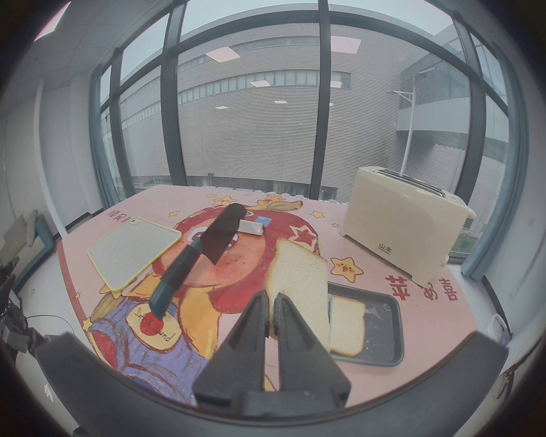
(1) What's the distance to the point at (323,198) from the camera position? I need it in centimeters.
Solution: 120.6cm
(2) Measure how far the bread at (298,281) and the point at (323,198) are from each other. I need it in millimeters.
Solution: 1196mm
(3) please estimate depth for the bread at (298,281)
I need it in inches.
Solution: 4.1in
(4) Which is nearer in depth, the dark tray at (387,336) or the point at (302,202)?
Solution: the dark tray at (387,336)
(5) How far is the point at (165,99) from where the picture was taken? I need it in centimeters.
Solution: 101.6cm
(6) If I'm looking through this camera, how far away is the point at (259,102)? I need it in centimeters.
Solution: 100.9cm
